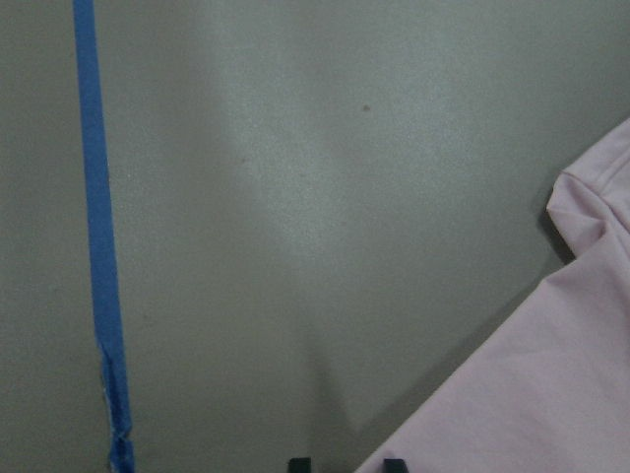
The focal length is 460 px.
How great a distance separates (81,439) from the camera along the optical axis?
0.528ft

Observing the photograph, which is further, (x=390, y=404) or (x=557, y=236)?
(x=557, y=236)

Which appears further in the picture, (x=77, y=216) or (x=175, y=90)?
(x=175, y=90)

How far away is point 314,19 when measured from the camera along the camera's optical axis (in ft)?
0.75

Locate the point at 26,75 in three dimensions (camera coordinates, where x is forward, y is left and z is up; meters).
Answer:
(0.209, 0.133, 0.075)

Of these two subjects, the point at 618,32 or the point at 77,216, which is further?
the point at 618,32

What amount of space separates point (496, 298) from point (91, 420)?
16.1cm

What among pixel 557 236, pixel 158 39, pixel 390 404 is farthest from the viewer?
pixel 158 39

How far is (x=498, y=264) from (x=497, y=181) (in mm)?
38

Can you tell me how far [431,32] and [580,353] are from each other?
6.41 inches

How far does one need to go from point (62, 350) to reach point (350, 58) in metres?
0.18

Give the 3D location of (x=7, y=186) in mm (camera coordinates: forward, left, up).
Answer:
(191, 129, 22)

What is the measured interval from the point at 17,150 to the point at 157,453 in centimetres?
14.0

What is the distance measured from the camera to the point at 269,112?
0.684 feet

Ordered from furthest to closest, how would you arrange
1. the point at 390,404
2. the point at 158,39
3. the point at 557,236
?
the point at 158,39
the point at 557,236
the point at 390,404

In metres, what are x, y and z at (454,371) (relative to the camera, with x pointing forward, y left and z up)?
(0.176, -0.053, -0.051)

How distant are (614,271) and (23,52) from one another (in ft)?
0.92

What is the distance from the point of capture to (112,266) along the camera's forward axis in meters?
0.18

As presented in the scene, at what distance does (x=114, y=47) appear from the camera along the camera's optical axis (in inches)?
8.50

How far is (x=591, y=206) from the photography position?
0.658ft

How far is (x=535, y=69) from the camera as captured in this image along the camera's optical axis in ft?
0.74

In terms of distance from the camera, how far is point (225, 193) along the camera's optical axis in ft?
0.64

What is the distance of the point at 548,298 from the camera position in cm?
18.5
